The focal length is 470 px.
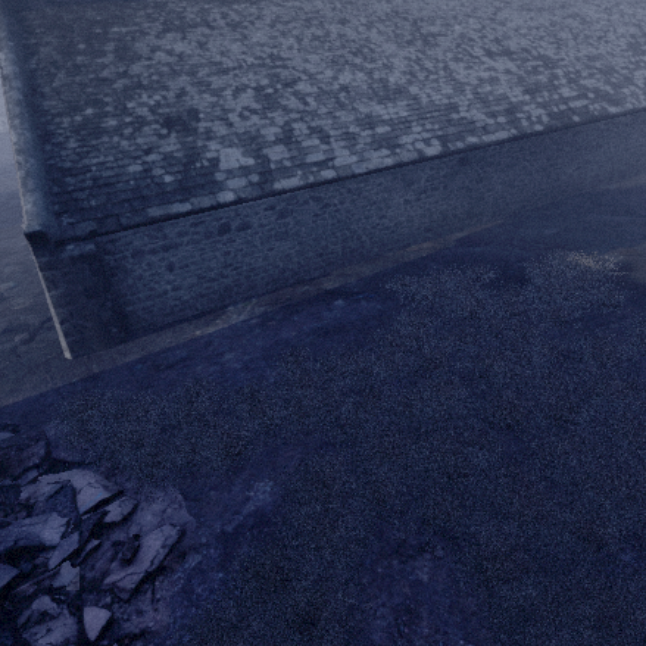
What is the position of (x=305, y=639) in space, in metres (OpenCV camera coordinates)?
(-0.19, 3.29, 5.46)

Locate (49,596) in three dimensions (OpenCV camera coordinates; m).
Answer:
(-3.34, 3.28, 6.22)

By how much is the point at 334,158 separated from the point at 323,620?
11114 mm

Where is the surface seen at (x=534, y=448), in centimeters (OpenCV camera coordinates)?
(308, 177, 714)

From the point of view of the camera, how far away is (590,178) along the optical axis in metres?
18.5

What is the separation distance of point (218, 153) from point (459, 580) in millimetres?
10879

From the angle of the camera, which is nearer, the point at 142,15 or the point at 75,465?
the point at 75,465

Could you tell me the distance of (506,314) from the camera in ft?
34.2

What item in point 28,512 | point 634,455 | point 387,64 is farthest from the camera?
point 387,64

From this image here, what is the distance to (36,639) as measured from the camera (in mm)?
5875

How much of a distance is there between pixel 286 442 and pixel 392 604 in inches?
121

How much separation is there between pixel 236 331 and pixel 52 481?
501 cm

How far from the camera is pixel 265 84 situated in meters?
13.6

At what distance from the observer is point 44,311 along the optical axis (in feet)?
46.5

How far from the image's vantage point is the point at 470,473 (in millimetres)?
7031

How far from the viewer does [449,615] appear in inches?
224

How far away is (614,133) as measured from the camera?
18.1 m

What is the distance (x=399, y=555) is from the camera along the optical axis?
6361mm

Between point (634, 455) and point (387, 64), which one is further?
point (387, 64)

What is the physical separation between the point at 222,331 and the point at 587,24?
71.3ft

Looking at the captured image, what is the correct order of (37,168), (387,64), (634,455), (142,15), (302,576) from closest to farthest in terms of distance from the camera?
(302,576) → (634,455) → (37,168) → (142,15) → (387,64)

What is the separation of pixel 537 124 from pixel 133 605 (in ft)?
57.4

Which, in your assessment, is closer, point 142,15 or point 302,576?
point 302,576
